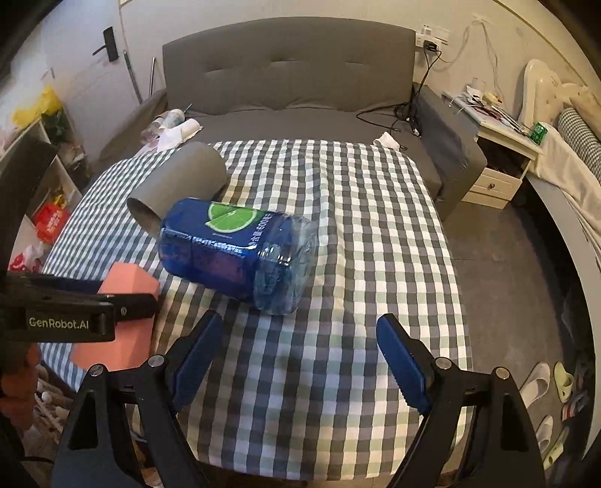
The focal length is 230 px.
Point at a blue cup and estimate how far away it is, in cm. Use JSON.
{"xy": [233, 252], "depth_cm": 13.4}
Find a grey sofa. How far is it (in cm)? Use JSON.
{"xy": [300, 83], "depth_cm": 79.4}
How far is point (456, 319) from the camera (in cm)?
16.5
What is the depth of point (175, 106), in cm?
86.7
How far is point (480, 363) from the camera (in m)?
0.550
